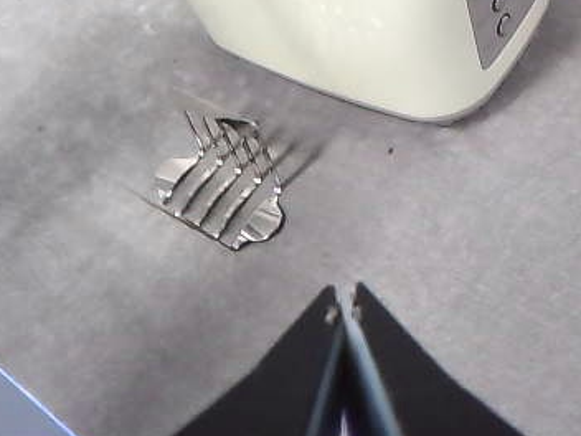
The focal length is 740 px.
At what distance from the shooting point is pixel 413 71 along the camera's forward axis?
425 mm

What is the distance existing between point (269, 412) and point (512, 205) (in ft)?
1.228

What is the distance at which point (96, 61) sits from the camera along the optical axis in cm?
63.0

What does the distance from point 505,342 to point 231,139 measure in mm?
244

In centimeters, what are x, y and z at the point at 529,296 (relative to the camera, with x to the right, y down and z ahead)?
(13.2, 4.4, 40.8)

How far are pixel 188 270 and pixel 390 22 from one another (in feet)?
0.695

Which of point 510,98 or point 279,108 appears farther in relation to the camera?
point 279,108

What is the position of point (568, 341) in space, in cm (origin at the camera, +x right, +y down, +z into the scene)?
(14.6, 6.5, 39.0)

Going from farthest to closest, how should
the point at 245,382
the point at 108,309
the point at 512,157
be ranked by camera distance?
the point at 108,309
the point at 512,157
the point at 245,382

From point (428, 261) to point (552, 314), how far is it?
0.251ft

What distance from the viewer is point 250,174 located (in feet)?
1.698

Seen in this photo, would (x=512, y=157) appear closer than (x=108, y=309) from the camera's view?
Yes

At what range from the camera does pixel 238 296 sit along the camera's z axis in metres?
0.474

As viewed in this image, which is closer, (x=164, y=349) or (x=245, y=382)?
(x=245, y=382)

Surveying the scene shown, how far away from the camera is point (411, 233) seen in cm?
45.2

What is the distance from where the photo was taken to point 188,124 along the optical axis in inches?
22.05

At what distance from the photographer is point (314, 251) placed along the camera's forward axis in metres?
0.470

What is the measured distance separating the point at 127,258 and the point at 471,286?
0.234m

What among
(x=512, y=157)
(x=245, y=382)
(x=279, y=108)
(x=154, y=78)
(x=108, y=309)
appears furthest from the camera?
(x=154, y=78)

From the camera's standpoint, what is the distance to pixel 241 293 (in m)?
0.475

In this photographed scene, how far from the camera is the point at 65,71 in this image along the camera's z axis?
25.10 inches

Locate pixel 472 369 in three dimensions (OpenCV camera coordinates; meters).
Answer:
(0.098, 0.081, 0.401)

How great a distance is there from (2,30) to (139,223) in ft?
0.949
